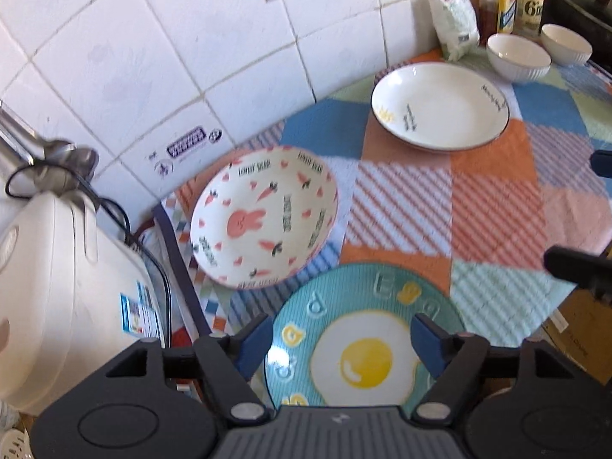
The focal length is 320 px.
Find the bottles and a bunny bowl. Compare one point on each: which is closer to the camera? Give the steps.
Bottles: pixel (519, 6), depth ≈ 43.8 cm
Bunny bowl: pixel (264, 217), depth ≈ 39.5 cm
Comparison: 39.5 < 43.8
Closer to the camera: bunny bowl
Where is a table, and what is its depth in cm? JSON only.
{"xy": [496, 220], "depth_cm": 33.9}
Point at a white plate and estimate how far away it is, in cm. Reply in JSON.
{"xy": [441, 106], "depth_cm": 41.5}
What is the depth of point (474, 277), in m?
0.32
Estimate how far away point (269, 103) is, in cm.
43.6
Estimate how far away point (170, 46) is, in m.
0.29
